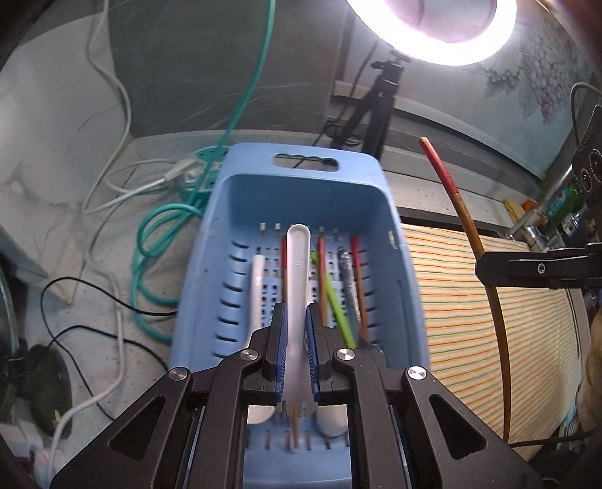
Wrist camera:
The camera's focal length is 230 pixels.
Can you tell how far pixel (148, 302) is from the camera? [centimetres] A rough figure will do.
The depth is 22 cm.
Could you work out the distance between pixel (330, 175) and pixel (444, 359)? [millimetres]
Just about 228 mm.
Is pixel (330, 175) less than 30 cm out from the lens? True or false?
True
